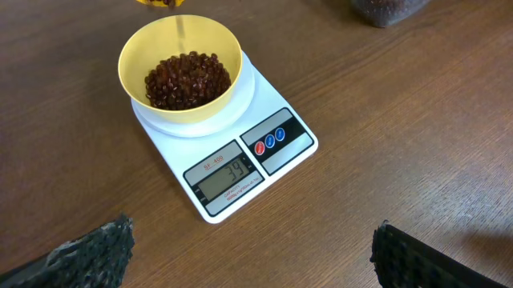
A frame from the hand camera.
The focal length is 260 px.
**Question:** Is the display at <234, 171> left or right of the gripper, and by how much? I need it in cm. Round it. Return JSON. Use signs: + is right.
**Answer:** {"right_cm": -2}

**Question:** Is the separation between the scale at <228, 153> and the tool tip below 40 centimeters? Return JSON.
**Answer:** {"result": true}

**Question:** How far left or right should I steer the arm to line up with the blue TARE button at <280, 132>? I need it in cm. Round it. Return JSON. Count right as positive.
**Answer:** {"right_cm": 3}

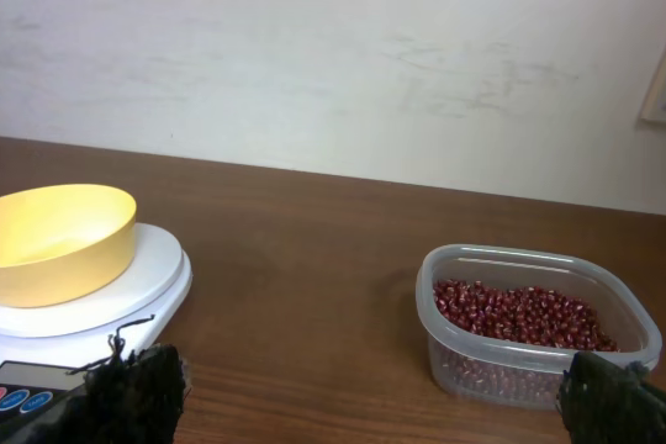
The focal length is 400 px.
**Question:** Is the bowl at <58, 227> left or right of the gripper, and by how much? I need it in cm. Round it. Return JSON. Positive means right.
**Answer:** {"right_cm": -28}

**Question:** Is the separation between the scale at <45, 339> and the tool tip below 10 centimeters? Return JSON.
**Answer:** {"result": false}

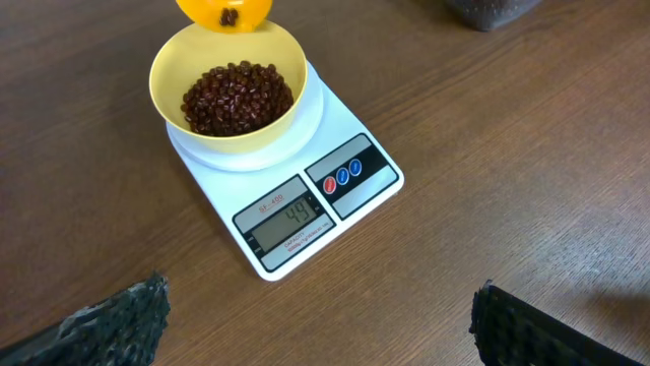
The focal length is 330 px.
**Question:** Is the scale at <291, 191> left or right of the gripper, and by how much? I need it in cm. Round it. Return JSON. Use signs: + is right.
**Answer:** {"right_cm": -3}

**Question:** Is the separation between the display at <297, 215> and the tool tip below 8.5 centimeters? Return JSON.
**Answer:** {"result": false}

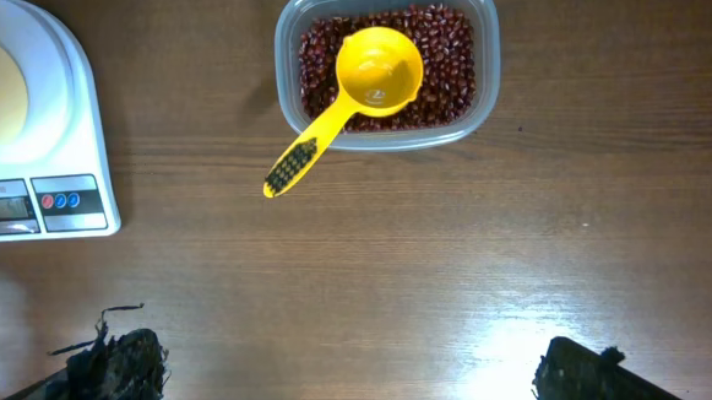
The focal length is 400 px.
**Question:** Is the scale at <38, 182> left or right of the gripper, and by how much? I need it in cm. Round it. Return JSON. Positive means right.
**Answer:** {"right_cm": -31}

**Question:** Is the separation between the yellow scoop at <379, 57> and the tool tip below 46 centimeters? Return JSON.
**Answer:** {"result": true}

